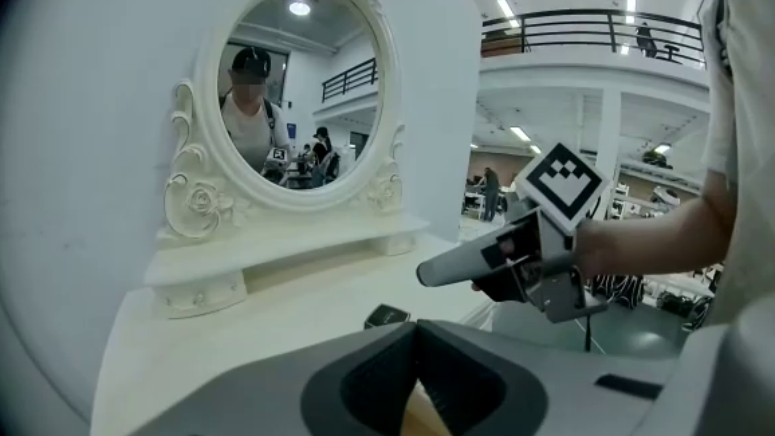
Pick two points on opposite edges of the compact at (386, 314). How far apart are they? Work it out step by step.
Actual span ≈ 6.6 cm
Endpoints: (366, 318), (403, 311)
Span in the image = sqrt((403 - 366)^2 + (318 - 311)^2) = 38 px
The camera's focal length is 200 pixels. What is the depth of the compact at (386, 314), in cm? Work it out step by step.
Depth = focal length * actual span / span in the image = 200 * 6.6 / 38 = 34.7 cm
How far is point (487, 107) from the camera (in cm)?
365.3
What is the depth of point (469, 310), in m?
0.402
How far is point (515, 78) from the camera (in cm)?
219.0
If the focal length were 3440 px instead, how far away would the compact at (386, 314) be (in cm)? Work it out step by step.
Depth = focal length * actual span / span in the image = 3440 * 6.6 / 38 = 597.5 cm
